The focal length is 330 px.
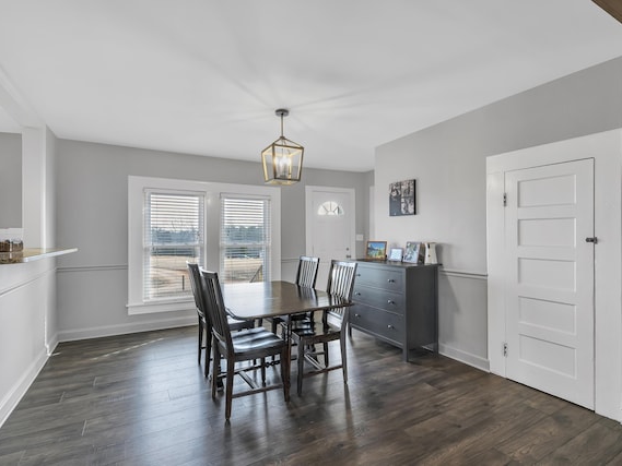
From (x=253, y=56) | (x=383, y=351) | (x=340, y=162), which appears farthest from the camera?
(x=340, y=162)

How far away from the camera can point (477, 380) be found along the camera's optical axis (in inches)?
115

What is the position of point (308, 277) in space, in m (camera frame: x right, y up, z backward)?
(-0.03, -0.50, -3.72)

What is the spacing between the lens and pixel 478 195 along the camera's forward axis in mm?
3189

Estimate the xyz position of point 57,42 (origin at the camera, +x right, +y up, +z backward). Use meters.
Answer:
(-1.52, 1.15, -2.00)

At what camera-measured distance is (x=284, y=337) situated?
2836mm

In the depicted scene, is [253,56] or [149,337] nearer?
[253,56]

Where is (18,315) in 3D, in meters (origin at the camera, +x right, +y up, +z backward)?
(-2.30, -0.65, -2.61)

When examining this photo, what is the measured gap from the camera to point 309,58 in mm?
2213

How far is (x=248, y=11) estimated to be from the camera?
5.78 ft

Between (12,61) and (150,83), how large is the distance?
0.83 metres

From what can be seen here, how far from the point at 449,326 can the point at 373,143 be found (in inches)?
91.9

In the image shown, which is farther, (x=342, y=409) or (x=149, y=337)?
(x=149, y=337)

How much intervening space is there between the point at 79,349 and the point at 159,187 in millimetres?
2106

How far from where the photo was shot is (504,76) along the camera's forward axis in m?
2.54

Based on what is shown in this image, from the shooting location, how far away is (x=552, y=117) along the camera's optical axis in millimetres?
2635

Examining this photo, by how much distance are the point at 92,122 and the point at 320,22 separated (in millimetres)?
2757

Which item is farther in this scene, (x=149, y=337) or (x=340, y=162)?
(x=340, y=162)

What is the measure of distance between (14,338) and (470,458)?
3.28 meters

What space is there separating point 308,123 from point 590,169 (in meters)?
2.38

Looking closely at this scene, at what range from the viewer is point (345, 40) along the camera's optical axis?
2.04 m

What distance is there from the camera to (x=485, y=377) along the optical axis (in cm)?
300

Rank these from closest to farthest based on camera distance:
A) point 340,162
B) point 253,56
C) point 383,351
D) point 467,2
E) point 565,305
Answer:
point 467,2 → point 253,56 → point 565,305 → point 383,351 → point 340,162
